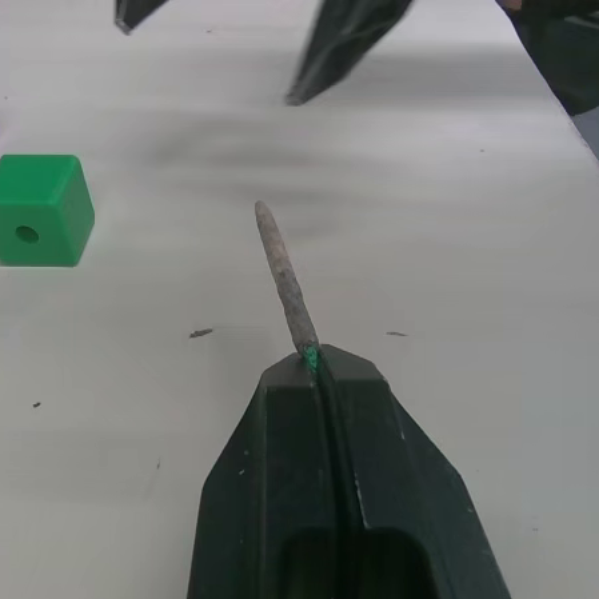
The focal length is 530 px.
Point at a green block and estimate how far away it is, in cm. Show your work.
Pixel: (32, 206)
Opposite edges: (34, 155), (34, 264)
Apparent size = 264 - 155 = 109 px
Real size ≈ 3.8 cm
Depth = focal length × real size / apparent size = 530 × 3.8 / 109 = 18.5 cm
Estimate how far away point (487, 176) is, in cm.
23.1
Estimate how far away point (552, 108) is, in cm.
27.5
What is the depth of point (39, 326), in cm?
16.9
